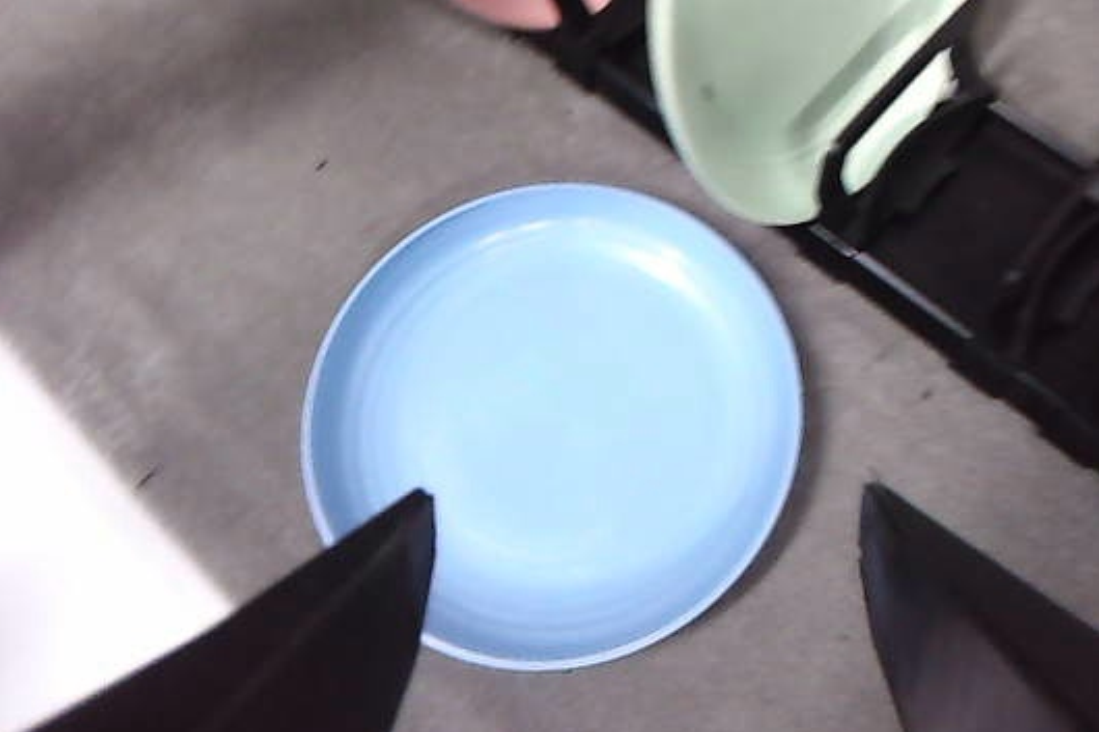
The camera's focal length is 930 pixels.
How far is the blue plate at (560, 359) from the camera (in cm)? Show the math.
True span ≈ 19.8 cm
Opposite edges: (390, 252), (722, 591)
Span in pixels = √((722 − 390)² + (591 − 252)²) = 474 px
Distance from the camera = focal length × true span / span in pixels = 930 × 19.8 / 474 = 38.8 cm
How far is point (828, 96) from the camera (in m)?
0.422
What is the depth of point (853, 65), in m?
0.427
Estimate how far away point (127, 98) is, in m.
0.473
